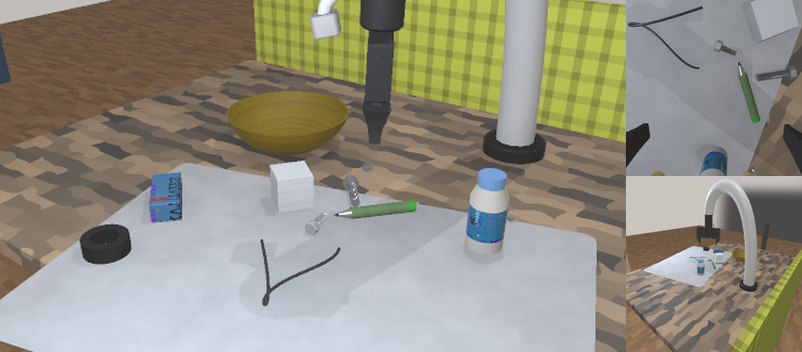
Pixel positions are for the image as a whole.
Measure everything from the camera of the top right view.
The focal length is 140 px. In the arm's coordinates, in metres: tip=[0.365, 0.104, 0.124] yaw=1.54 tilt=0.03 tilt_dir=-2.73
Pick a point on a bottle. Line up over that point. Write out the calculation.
Bottle: pixel (715, 162)
Spot straight below the gripper: (724, 89)
Error right in the image ≈ -0.014 m
Error up in the image ≈ -0.107 m
Image right, in the arm's axes = (cos(yaw), sin(yaw)) = (cos(1.54), sin(1.54)) = (0.031, 1.000)
Image up, in the arm's axes = (-sin(yaw), cos(yaw)) = (-1.000, 0.031)
Move = error right × image right + error up × image up = -0.014 × (0.031, 1.000) + (-0.107) × (-1.000, 0.031) = (0.107, -0.017) m
Target = tip + move = (0.365, 0.104) + (0.107, -0.017) = (0.472, 0.087) m
Distance to move = √(0.107² + (-0.017)²) = 0.108 m
Lined up before the move (within 0.02 m)? 0.108 ≥ 0.02, so no
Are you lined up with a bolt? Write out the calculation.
Bolt: pixel (723, 48)
Spot straight below the gripper: (724, 89)
Error right in the image ≈ -0.001 m
Error up in the image ≈ 0.066 m
Image right, in the arm's axes = (cos(yaw), sin(yaw)) = (cos(1.54), sin(1.54)) = (0.031, 1.000)
Image up, in the arm's axes = (-sin(yaw), cos(yaw)) = (-1.000, 0.031)
Move = error right × image right + error up × image up = -0.001 × (0.031, 1.000) + 0.066 × (-1.000, 0.031) = (-0.066, 0.001) m
Target = tip + move = (0.365, 0.104) + (-0.066, 0.001) = (0.299, 0.105) m
Distance to move = √((-0.066)² + 0.001²) = 0.066 m
Lined up (within 0.02 m)? 0.066 ≥ 0.02, so no
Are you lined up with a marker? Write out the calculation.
Marker: pixel (748, 94)
Spot straight below the gripper: (724, 89)
Error right in the image ≈ 0.038 m
Error up in the image ≈ -0.004 m
Image right, in the arm's axes = (cos(yaw), sin(yaw)) = (cos(1.54), sin(1.54)) = (0.031, 1.000)
Image up, in the arm's axes = (-sin(yaw), cos(yaw)) = (-1.000, 0.031)
Move = error right × image right + error up × image up = 0.038 × (0.031, 1.000) + (-0.004) × (-1.000, 0.031) = (0.005, 0.038) m
Target = tip + move = (0.365, 0.104) + (0.005, 0.038) = (0.370, 0.142) m
Distance to move = √(0.005² + 0.038²) = 0.038 m
Lined up (within 0.02 m)? 0.038 ≥ 0.02, so no
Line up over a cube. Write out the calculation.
Cube: pixel (771, 18)
Spot straight below the gripper: (724, 89)
Error right in the image ≈ 0.059 m
Error up in the image ≈ 0.100 m
Image right, in the arm's axes = (cos(yaw), sin(yaw)) = (cos(1.54), sin(1.54)) = (0.031, 1.000)
Image up, in the arm's axes = (-sin(yaw), cos(yaw)) = (-1.000, 0.031)
Move = error right × image right + error up × image up = 0.059 × (0.031, 1.000) + 0.100 × (-1.000, 0.031) = (-0.098, 0.062) m
Target = tip + move = (0.365, 0.104) + (-0.098, 0.062) = (0.267, 0.166) m
Distance to move = √((-0.098)² + 0.062²) = 0.116 m
Lined up before the move (within 0.02 m)? 0.116 ≥ 0.02, so no
